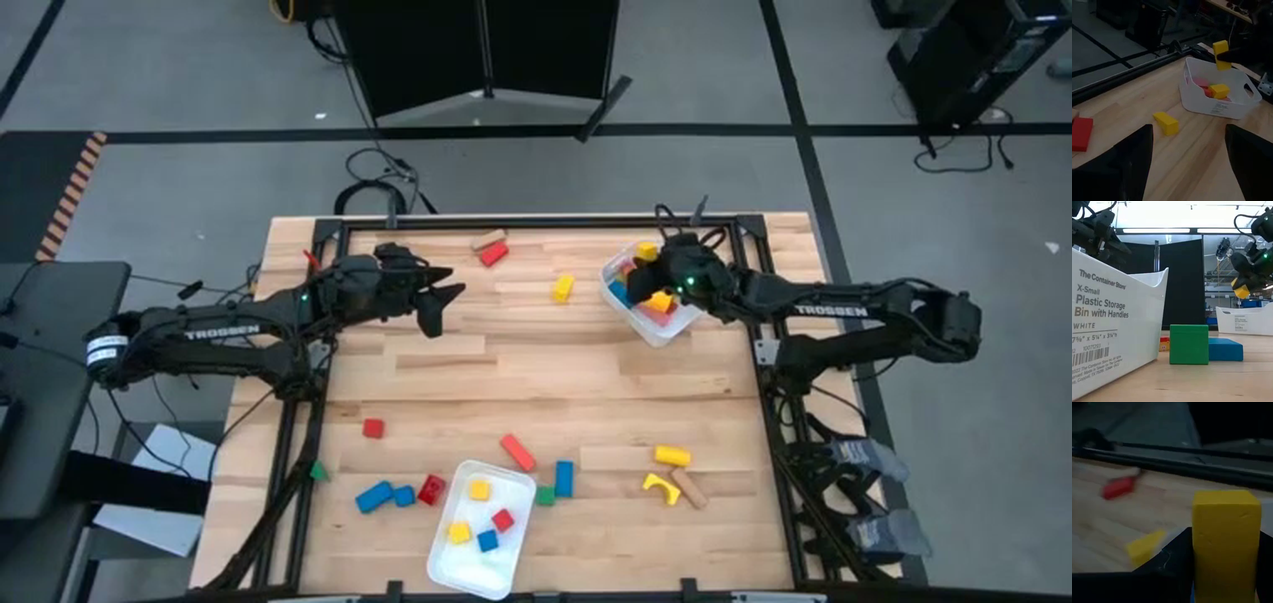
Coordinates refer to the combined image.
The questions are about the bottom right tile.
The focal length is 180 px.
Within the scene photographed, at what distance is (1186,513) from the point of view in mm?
299

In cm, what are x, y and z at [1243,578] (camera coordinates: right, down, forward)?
(3.2, 3.5, 7.8)

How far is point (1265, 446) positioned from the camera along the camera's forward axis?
1544 millimetres

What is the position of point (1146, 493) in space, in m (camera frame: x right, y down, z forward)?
(-0.048, -0.018, 0.368)

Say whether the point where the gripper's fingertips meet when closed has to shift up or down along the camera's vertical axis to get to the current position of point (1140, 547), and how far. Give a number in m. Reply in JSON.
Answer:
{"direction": "down", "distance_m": 0.044}

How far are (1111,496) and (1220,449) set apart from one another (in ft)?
5.11

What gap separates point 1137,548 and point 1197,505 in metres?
0.21

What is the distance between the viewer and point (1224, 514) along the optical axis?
2.91 inches

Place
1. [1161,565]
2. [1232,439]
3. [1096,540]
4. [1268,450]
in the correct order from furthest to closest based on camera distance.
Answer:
1. [1232,439]
2. [1268,450]
3. [1096,540]
4. [1161,565]

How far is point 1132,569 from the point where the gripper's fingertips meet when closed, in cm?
20.4

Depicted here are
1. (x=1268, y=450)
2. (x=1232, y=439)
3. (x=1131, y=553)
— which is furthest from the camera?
(x=1232, y=439)

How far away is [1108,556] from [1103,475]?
0.23 meters

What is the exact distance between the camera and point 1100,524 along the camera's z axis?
358 millimetres

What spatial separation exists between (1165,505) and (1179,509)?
0.03m

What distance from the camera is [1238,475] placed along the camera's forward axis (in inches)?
11.42

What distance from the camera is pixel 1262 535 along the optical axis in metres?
0.08

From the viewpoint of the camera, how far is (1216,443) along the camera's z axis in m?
1.77

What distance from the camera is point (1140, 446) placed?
91.62 inches

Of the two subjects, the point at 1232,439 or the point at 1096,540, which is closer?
the point at 1096,540

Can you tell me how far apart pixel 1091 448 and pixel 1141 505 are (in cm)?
31.8

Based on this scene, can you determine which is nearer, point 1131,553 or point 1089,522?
point 1131,553

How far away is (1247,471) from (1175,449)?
181.7 centimetres

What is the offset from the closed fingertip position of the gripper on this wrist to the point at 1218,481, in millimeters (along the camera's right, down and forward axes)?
(53, -56, 209)

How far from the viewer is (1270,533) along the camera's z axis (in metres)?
0.16

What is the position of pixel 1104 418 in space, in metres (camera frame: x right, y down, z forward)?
(-1.154, -1.449, 3.369)

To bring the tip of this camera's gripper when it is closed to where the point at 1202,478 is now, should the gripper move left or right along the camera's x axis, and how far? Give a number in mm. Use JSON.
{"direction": "right", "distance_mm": 26}
